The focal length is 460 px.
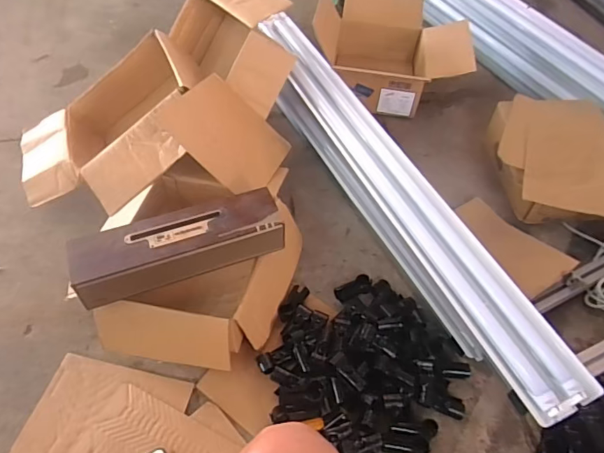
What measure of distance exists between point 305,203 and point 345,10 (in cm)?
87.5

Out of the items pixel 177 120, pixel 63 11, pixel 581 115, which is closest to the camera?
pixel 177 120

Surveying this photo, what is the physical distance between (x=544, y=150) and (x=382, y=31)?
2.449 ft

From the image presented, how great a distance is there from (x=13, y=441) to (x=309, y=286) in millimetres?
615

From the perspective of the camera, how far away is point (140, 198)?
1.018m

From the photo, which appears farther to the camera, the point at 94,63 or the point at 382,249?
the point at 94,63

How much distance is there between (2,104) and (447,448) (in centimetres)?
151.5

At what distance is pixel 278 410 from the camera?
83.1 cm

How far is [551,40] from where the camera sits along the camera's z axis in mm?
1611

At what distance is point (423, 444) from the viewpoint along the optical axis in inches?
32.37

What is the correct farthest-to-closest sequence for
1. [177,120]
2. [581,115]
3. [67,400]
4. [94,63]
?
[94,63] > [581,115] > [177,120] > [67,400]

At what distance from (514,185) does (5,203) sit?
127.2cm

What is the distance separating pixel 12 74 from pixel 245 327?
1.242 m

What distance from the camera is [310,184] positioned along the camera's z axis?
1246 mm

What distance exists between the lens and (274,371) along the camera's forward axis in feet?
2.879

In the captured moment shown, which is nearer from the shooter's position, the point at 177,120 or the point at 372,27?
the point at 177,120

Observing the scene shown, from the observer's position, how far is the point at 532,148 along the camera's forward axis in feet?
4.068

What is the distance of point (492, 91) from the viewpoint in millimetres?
1622

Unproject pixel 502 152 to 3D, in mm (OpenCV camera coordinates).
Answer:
(523, -192, 1194)

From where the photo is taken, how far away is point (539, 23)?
5.419ft

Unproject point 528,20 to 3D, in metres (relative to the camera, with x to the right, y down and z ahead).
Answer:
(0.823, -0.747, 1.664)

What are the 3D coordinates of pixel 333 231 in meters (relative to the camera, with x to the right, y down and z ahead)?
(0.076, 0.013, 1.117)

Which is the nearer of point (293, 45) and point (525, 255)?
point (525, 255)
